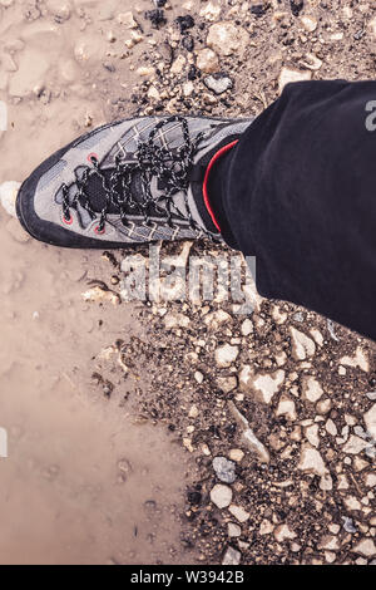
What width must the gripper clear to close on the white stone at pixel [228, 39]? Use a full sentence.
The physical width of the white stone at pixel [228, 39] comes out to 0.030 m.
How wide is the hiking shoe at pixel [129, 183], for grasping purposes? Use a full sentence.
The hiking shoe at pixel [129, 183] has a width of 0.107 m.
